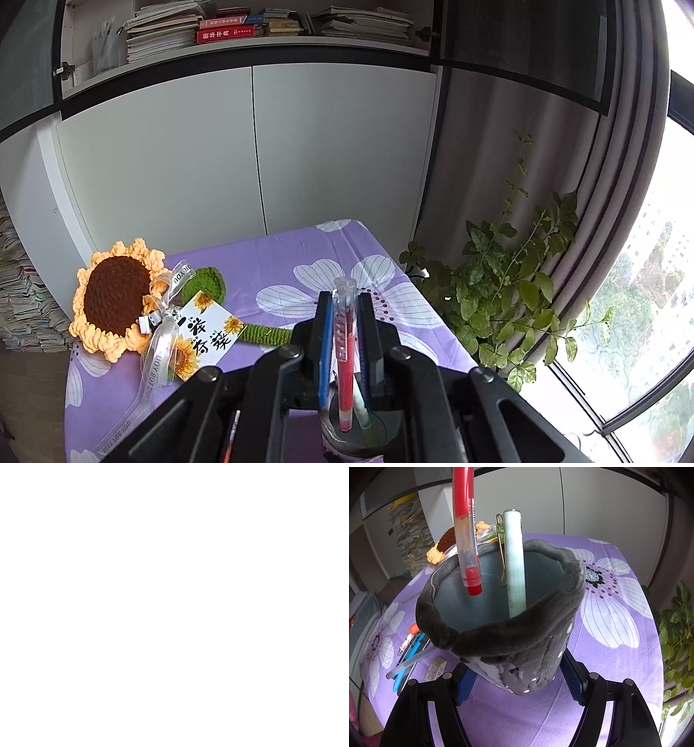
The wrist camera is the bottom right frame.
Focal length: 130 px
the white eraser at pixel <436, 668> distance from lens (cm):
11.7
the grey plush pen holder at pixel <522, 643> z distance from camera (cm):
3.9
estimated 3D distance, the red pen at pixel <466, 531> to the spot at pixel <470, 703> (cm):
13.6
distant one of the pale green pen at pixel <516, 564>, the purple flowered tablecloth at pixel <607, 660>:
purple flowered tablecloth
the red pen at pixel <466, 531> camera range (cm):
4.8
